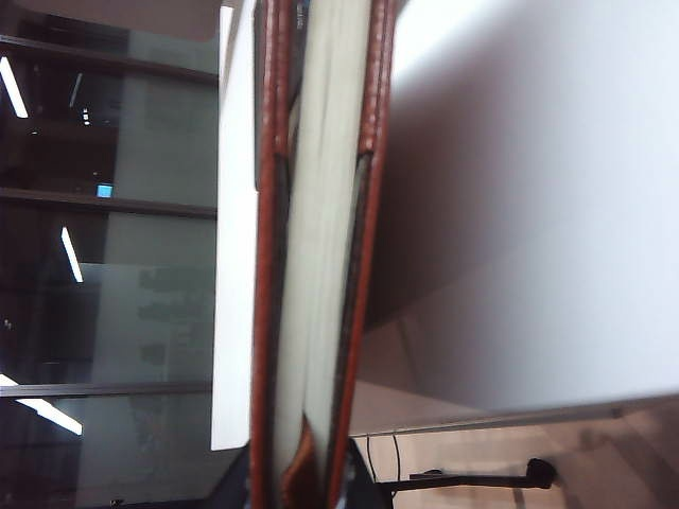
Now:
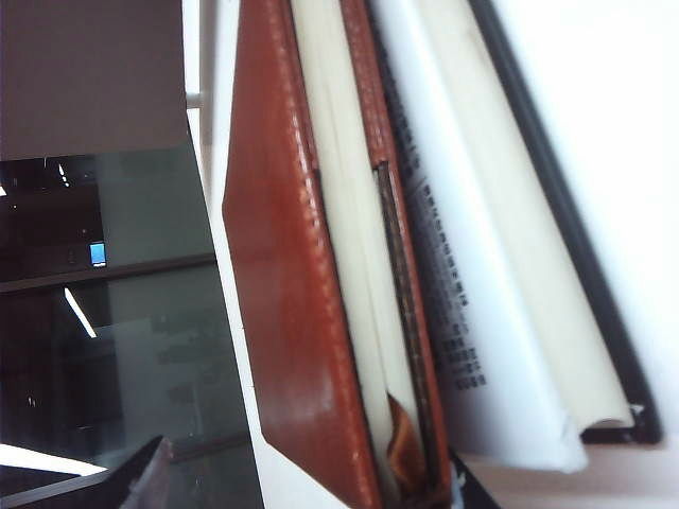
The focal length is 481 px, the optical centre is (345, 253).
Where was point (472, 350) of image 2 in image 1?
out of view
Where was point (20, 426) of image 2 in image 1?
out of view
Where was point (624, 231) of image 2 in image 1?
out of view
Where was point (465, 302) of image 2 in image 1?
out of view
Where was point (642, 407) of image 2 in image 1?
out of view
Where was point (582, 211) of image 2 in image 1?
out of view
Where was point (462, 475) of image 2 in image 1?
on the gripper
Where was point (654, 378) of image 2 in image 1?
out of view
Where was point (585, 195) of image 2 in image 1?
out of view
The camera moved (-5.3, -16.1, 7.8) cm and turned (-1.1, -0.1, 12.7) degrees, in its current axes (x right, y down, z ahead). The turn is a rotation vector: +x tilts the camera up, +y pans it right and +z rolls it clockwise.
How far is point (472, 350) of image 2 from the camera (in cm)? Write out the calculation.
Same point in image 1: out of view, so can't triangulate
Depth ≈ 10.7 cm
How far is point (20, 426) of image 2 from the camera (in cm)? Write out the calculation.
Same point in image 1: out of view, so can't triangulate
Depth ≈ 246.4 cm
